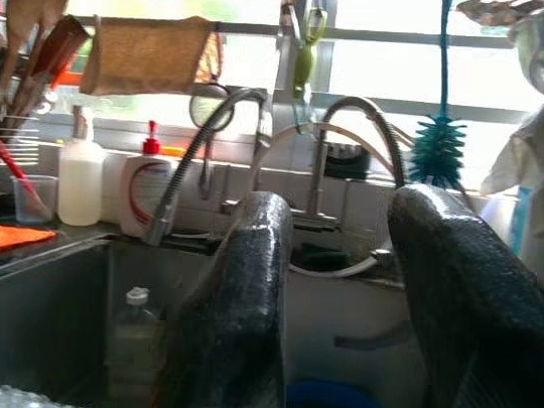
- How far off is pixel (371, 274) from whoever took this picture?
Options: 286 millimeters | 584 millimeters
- 584 millimeters
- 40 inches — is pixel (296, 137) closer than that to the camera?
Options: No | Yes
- Yes
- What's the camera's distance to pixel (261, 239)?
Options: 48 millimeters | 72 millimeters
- 72 millimeters
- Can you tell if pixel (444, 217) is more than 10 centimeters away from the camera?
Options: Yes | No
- No
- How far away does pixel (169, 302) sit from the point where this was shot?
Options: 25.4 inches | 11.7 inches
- 25.4 inches
